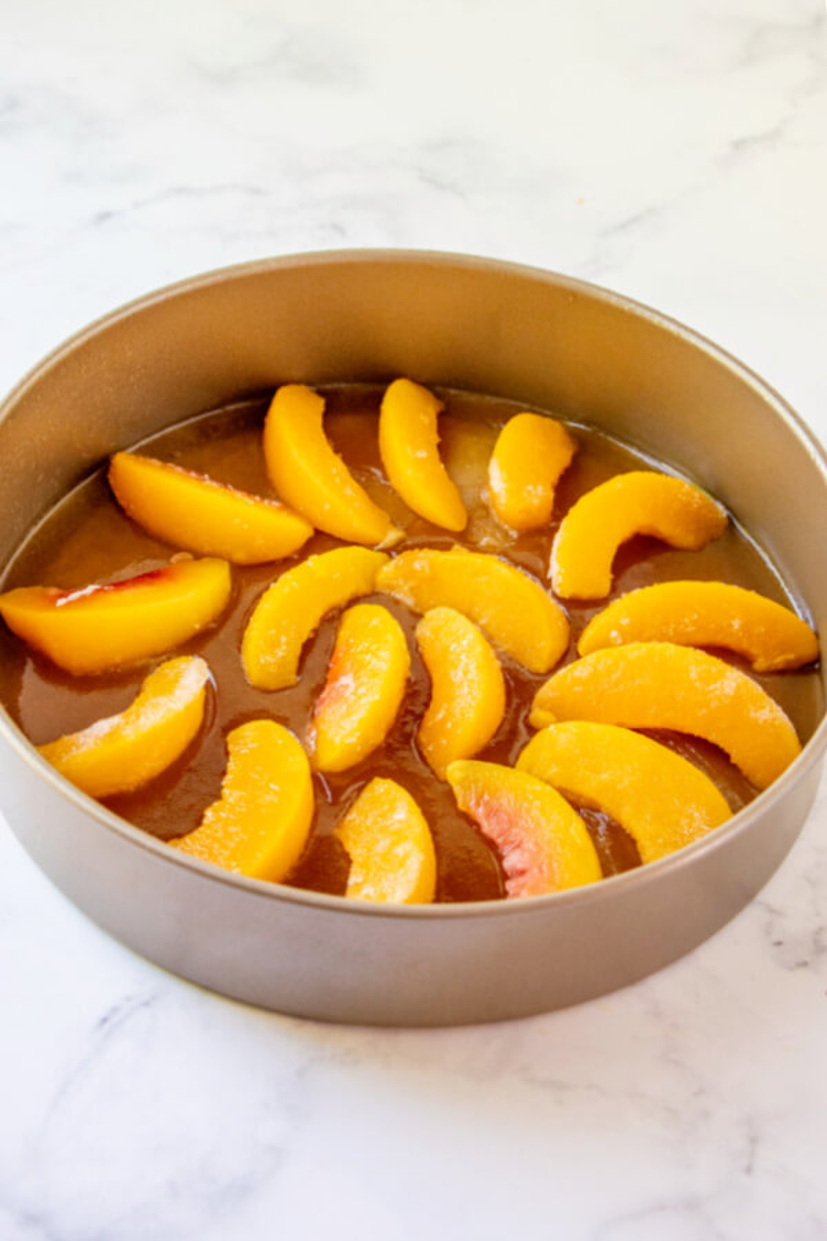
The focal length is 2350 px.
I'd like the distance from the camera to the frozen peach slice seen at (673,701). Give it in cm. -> About 59.1 cm
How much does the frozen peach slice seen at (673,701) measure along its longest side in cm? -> About 6.2 cm
